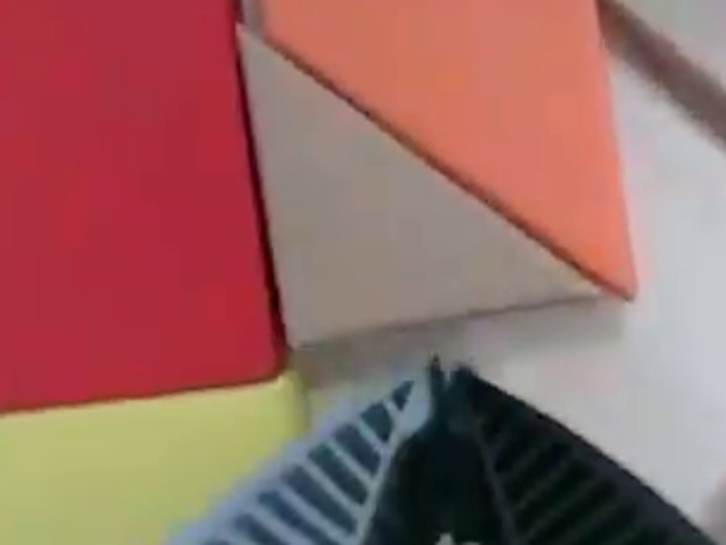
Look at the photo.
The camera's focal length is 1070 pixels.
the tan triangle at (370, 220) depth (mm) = 114
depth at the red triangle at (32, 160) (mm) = 118
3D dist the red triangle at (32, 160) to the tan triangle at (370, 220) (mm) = 36
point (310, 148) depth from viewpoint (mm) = 114
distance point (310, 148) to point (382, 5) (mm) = 17
